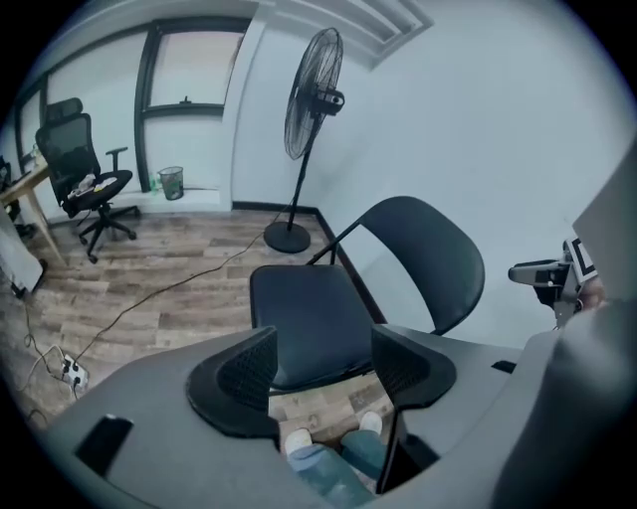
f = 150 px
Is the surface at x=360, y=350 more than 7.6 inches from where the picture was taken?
yes
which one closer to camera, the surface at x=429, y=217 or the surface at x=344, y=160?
the surface at x=429, y=217
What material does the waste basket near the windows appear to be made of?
Mesh, probably metal
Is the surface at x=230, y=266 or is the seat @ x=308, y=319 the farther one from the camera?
the surface at x=230, y=266
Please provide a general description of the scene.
The photo shows a room with pale walls, viewed through a wide-angle lens with a gripper in the foreground. A black folding chair stands directly ahead, with a pedestal fan in the corner behind it. An office chair, a waste basket and part of a desk are on the left near the windows, and a cable runs across the floor.
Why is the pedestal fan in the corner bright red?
The pedestal fan is not red; it is black.
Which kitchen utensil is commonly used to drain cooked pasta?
A colander
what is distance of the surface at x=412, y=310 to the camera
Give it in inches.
28.0 inches
